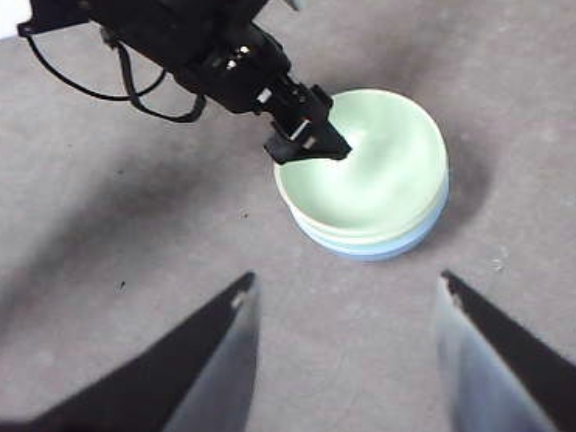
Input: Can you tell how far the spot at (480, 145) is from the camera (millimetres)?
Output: 622 millimetres.
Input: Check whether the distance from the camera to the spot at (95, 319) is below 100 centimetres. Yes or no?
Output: Yes.
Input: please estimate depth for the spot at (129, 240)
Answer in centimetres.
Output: 66 centimetres.
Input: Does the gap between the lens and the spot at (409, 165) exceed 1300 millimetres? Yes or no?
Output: No.
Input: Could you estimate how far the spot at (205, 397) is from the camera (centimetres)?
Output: The spot at (205, 397) sits about 10 centimetres away.
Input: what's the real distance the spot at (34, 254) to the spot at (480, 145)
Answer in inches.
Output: ~17 inches
